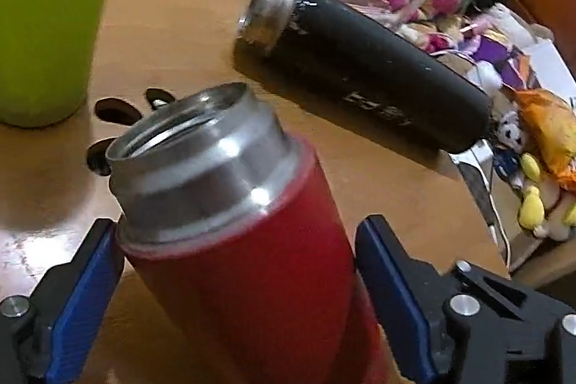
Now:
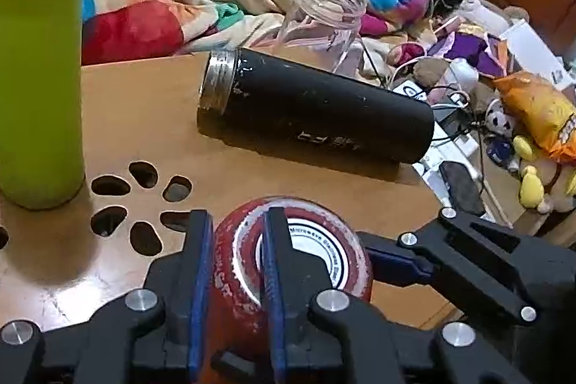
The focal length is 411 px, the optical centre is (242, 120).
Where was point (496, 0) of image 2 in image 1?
[524, 14]
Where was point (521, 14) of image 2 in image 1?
[547, 34]
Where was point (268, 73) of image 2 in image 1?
[331, 14]
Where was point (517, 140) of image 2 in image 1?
[526, 157]
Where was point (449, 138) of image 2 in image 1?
hidden
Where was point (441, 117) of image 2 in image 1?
hidden
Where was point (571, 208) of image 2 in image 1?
[565, 238]
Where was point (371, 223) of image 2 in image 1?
[411, 212]
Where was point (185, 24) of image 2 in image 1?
out of view
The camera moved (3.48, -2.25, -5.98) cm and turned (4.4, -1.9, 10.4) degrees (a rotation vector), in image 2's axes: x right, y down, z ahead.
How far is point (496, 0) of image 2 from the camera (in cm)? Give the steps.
Match in image 1: (524, 14)
Lens distortion: too large to triangulate
Depth by eye ≈ 110.4 cm
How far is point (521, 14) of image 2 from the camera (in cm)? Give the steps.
Match in image 1: (547, 34)
Lens distortion: too large to triangulate
Depth by eye ≈ 100.1 cm
